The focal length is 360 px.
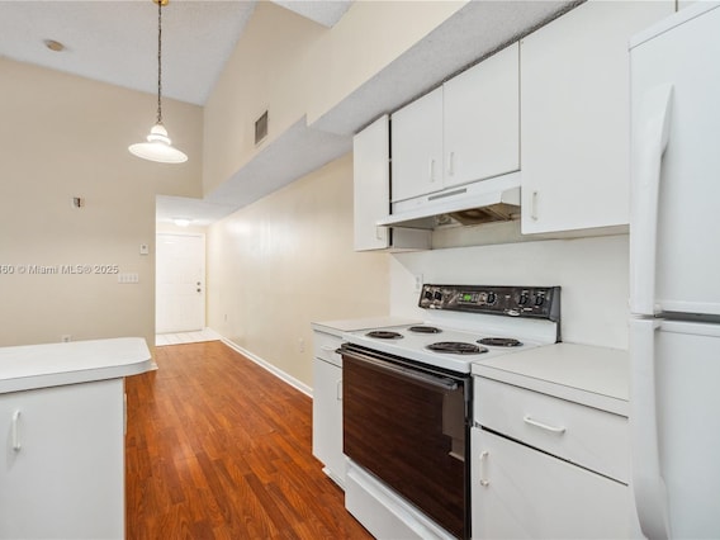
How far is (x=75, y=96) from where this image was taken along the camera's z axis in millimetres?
4237

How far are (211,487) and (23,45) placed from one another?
4625mm

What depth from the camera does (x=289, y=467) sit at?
2.30 m

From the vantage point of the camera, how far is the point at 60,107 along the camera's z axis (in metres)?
4.16

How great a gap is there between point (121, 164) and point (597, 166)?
5.07 m

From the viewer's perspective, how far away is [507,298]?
1.78 metres

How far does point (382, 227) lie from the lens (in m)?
2.13

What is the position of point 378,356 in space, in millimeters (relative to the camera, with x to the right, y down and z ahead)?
(87, 402, 1674)

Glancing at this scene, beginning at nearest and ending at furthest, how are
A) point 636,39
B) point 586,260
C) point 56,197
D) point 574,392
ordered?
point 636,39 < point 574,392 < point 586,260 < point 56,197

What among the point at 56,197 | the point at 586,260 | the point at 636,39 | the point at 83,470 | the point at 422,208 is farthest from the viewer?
the point at 56,197

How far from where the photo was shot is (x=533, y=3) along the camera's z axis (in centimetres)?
130

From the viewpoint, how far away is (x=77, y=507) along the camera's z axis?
1249 millimetres

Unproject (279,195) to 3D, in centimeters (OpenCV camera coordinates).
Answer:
(-94, -87, 423)

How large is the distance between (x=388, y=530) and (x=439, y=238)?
5.04 feet

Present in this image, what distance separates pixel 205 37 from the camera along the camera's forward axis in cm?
353

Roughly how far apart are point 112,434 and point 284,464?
1.30 meters

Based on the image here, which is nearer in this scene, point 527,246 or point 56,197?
point 527,246

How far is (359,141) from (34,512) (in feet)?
7.48

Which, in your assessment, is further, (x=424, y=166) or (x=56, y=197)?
(x=56, y=197)

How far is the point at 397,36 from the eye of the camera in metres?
1.60

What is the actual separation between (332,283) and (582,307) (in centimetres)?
208

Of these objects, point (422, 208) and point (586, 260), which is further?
point (422, 208)

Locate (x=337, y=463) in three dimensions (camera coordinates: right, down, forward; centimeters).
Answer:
(-13, 111, 208)
